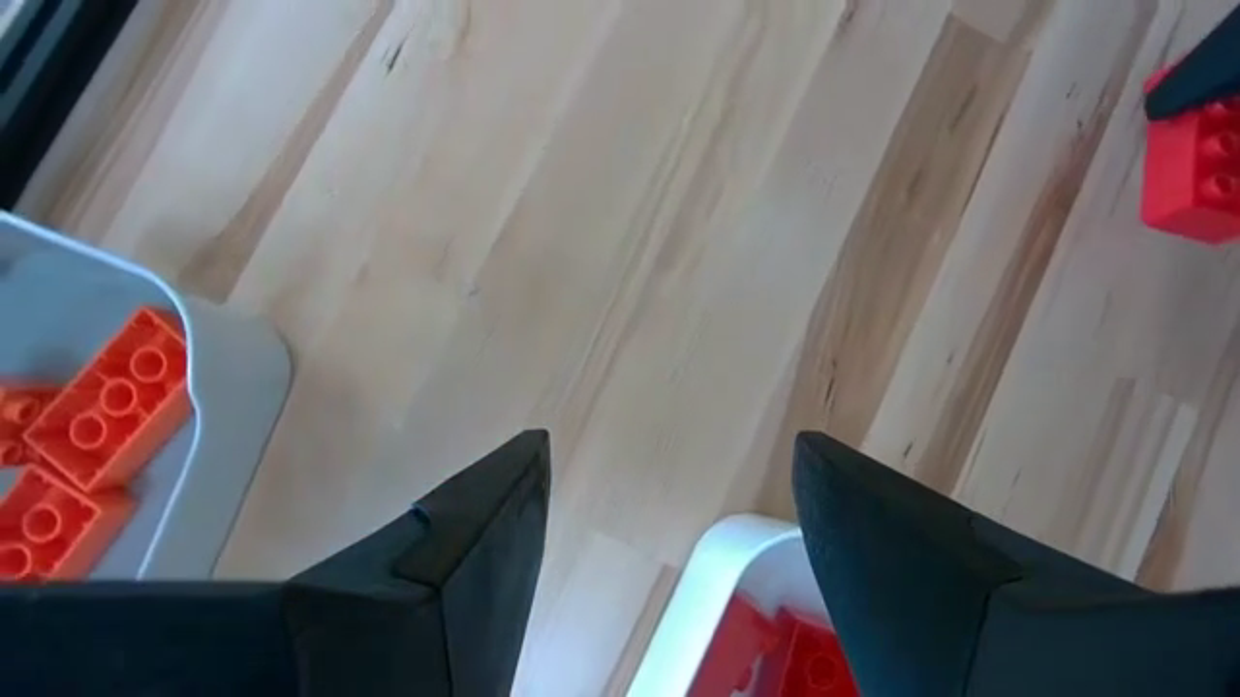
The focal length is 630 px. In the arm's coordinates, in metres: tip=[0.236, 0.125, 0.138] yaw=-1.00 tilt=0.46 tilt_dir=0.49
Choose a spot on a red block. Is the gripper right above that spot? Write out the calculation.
Red block: pixel (1190, 194)
Spot straight below the gripper: (636, 440)
Error right in the image ≈ 0.194 m
Error up in the image ≈ 0.087 m
Image right, in the arm's axes = (cos(yaw), sin(yaw)) = (cos(-1.00), sin(-1.00)) = (0.540, -0.841)
Image up, in the arm's axes = (-sin(yaw), cos(yaw)) = (0.841, 0.540)
Move = error right * image right + error up * image up = 0.194 * (0.540, -0.841) + 0.087 * (0.841, 0.540) = (0.178, -0.116) m
New position = tip + move = (0.236, 0.125) + (0.178, -0.116) = (0.414, 0.009) m
Distance to move = sqrt(0.178^2 + (-0.116)^2) = 0.212 m
Lined up (within 0.02 m)? 0.212 >= 0.02, so no
